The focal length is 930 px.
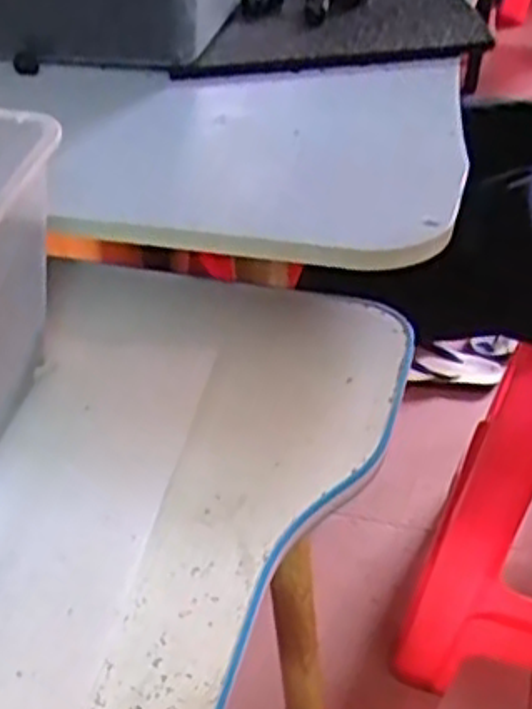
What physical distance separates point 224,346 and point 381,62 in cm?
31.3

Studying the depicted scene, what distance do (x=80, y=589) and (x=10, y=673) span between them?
0.189ft

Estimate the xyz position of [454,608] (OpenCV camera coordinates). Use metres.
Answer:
(0.212, 0.287, 1.043)

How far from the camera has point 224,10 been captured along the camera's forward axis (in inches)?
32.05

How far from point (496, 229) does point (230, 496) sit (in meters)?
0.456

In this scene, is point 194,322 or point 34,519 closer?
point 34,519

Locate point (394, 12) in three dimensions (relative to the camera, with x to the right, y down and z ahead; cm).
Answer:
(10.0, -27.2, 85.1)

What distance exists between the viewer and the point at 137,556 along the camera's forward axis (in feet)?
1.510

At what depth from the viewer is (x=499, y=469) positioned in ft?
3.111

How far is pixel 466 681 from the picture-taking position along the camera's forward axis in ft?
3.494

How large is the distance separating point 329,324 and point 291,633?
13.32 inches

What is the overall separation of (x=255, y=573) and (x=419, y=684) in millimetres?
756

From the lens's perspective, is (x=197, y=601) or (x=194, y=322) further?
(x=194, y=322)

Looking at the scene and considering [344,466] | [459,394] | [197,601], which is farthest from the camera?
[459,394]

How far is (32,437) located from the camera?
1.727 ft

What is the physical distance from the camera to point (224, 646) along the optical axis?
431 mm

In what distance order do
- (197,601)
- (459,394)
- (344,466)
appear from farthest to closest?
(459,394) > (344,466) > (197,601)

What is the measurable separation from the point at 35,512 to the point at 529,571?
98.1 centimetres

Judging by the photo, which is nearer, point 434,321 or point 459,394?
point 434,321

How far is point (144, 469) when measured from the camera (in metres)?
0.510

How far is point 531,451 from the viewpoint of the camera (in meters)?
0.922

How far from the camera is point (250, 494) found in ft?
1.661

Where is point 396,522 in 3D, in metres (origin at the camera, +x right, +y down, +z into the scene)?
(0.189, 0.250, 1.369)
